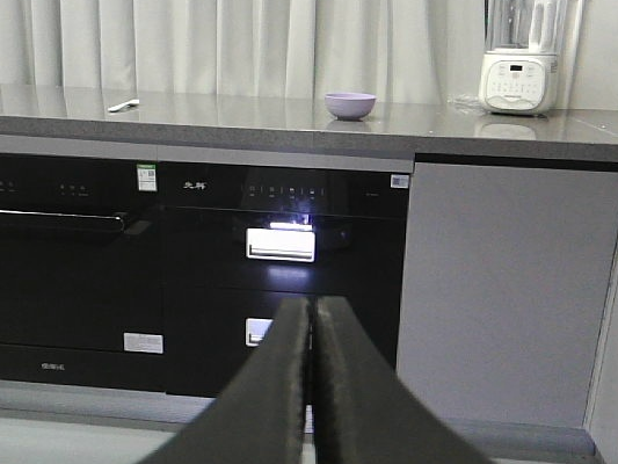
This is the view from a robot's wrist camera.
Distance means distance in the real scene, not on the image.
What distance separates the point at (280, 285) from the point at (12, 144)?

I get 0.7 meters.

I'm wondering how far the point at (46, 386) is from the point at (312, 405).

Straight line: 1.7 meters.

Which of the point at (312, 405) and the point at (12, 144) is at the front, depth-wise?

The nearer one is the point at (312, 405).

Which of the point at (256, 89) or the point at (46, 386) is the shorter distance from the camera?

The nearer one is the point at (46, 386).

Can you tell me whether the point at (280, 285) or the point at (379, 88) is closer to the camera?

I'd say the point at (280, 285).

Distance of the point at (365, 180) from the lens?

It's roughly 1.3 meters from the lens.

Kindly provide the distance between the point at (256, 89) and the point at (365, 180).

I'd say 0.7 meters.

